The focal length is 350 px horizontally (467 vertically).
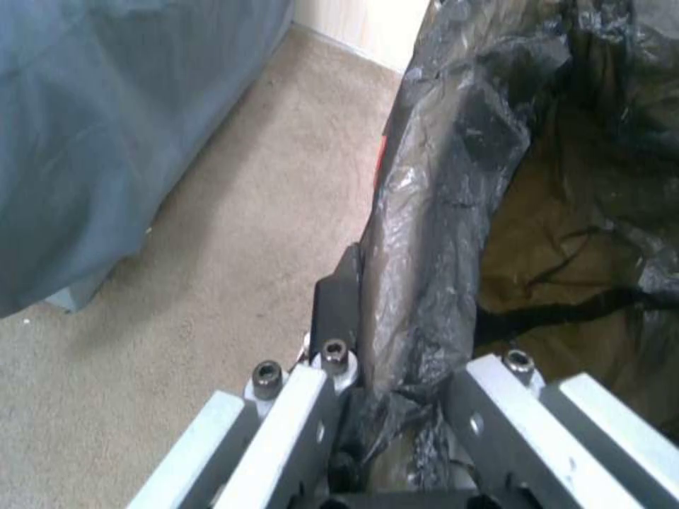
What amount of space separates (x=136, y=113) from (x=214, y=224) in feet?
0.759

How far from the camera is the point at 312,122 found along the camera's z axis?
704mm

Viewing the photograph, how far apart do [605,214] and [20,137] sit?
34.0 cm

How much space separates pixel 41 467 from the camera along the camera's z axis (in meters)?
0.329

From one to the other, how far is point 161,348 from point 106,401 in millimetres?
66

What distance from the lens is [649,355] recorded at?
0.613ft

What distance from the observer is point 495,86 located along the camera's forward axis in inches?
5.15

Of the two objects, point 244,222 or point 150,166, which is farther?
point 244,222

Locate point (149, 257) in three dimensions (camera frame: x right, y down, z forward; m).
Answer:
(-0.253, -0.005, 0.468)

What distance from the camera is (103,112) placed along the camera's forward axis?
0.861 ft

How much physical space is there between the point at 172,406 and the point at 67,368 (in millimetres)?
116

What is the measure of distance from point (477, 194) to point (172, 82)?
1.059 ft

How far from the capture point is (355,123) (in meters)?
0.744

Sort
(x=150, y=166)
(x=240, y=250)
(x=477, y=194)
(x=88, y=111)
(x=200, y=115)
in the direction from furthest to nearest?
1. (x=240, y=250)
2. (x=200, y=115)
3. (x=150, y=166)
4. (x=88, y=111)
5. (x=477, y=194)

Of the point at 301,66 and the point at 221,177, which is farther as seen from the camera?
the point at 301,66

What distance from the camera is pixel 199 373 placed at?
410mm

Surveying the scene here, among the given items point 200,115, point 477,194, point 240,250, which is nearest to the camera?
point 477,194

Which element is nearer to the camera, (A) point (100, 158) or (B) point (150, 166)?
(A) point (100, 158)

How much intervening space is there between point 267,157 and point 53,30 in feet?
1.326

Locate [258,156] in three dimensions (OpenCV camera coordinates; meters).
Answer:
(-0.140, -0.142, 0.619)

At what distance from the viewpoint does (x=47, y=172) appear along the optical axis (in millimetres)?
229

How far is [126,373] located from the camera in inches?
15.32

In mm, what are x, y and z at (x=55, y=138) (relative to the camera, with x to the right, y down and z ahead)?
(-188, -63, 230)
